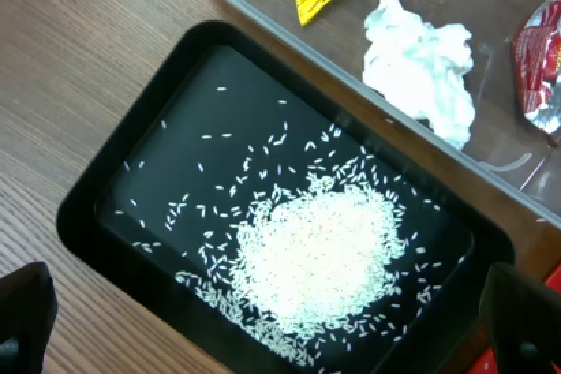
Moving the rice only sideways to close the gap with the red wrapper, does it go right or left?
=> right
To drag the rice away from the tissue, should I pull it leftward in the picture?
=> yes
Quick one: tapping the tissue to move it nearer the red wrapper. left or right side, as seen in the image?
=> left
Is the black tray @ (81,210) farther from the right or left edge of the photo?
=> right
